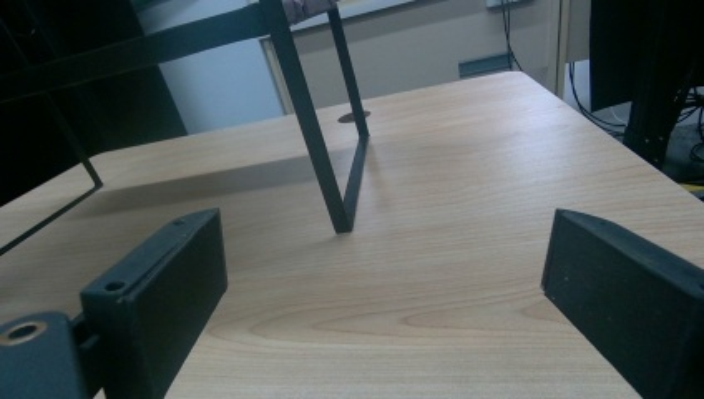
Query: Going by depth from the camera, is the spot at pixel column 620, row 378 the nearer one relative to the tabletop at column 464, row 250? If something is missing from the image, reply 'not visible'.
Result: yes
